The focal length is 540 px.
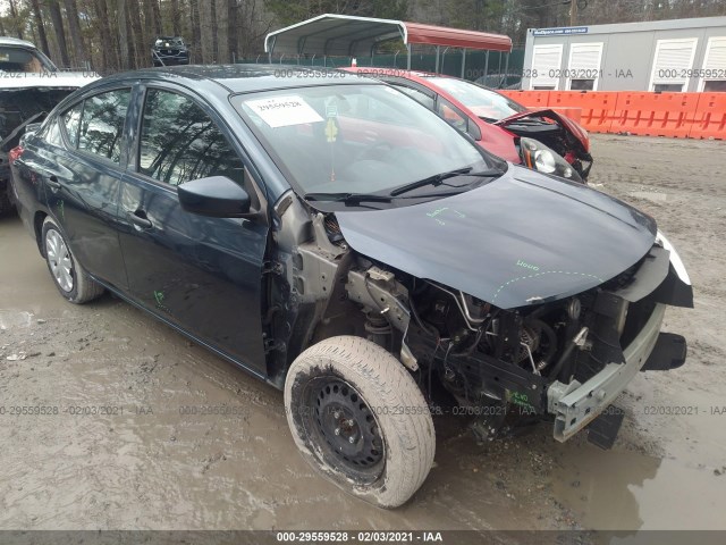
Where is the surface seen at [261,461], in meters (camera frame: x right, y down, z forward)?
(-0.49, 0.92, 2.61)

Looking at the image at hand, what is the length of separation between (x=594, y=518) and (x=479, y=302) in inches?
43.2

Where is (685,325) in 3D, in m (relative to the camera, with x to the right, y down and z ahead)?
(2.26, 0.37, 3.76)

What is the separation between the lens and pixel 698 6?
3522 cm

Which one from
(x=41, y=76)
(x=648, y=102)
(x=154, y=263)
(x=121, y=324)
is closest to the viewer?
(x=154, y=263)

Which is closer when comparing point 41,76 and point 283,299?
point 283,299

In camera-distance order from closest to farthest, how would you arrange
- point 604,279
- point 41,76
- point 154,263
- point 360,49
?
point 604,279 < point 154,263 < point 41,76 < point 360,49

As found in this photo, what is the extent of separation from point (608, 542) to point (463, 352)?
974 millimetres

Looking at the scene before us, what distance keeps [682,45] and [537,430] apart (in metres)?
19.2

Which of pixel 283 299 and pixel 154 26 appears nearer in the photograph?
pixel 283 299

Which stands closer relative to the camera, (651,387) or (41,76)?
(651,387)

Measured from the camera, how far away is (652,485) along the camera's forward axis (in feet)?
8.04

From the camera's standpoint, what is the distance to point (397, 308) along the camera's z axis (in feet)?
7.11

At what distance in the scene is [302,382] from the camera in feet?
7.77

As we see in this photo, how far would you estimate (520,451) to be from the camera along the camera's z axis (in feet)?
8.68

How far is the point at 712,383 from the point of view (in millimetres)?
3121

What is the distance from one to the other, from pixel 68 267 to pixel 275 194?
2521 millimetres

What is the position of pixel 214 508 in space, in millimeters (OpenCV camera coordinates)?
(-648, 1031, 2355)

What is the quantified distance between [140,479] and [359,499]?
3.39ft

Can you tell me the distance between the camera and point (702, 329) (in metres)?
3.70

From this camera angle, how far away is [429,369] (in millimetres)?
2328

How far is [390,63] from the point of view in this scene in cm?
2323

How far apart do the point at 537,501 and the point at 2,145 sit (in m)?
6.12
